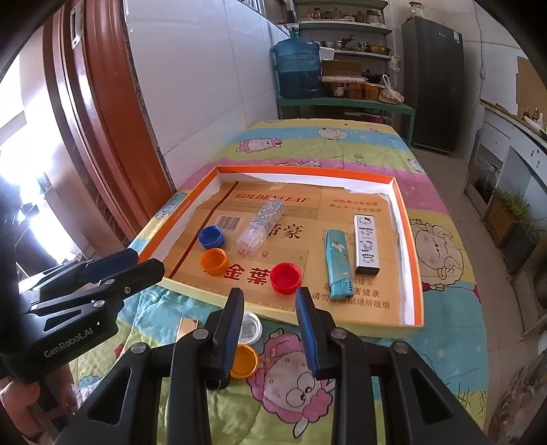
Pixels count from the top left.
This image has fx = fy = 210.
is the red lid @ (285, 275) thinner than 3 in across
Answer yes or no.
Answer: yes
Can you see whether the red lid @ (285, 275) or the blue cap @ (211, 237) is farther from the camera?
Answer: blue cap
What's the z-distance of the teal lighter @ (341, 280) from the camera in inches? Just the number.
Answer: 7
